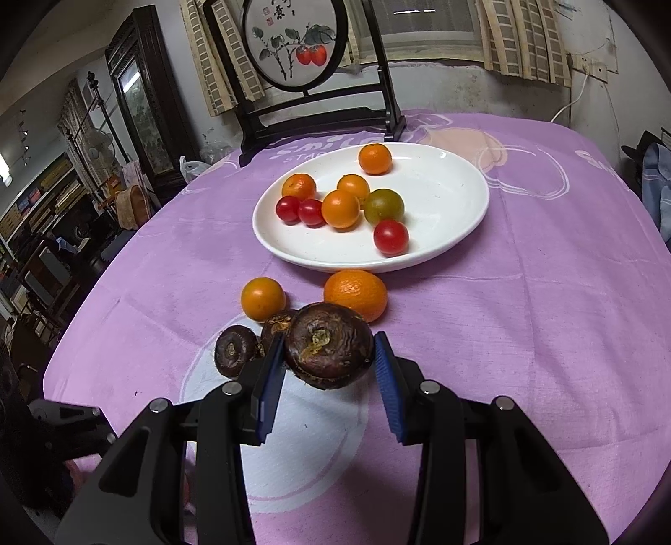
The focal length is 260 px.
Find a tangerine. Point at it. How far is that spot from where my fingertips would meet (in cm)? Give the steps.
Where the fingertips would meet: pixel (334, 345), depth ~ 12.9 cm
Tangerine: pixel (357, 290), depth ~ 16.3 cm
Forward = object depth - fingertip depth = 16.3 - 12.9 = 3.4 cm
Right of the fingertips ~ 1.5 cm
Down from the fingertips ~ -2.6 cm
Total distance = sqrt(forward**2 + right**2 + down**2) = sqrt(3.4**2 + 1.5**2 + (-2.6)**2) = 4.5 cm
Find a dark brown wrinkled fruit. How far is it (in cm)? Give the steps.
Location: (329, 341)
Opposite edges: (287, 331), (371, 362)
Span in the image = sqrt((371 - 287)**2 + (362 - 331)**2) = 90 px
Actual span ~ 4.0 cm
Distance = focal length * actual span / span in the image = 260 * 4.0 / 90 = 11.6 cm
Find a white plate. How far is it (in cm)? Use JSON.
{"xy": [443, 192], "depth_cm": 26.3}
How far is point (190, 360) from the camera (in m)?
0.20
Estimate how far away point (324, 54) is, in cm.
32.7
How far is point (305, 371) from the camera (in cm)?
10.6
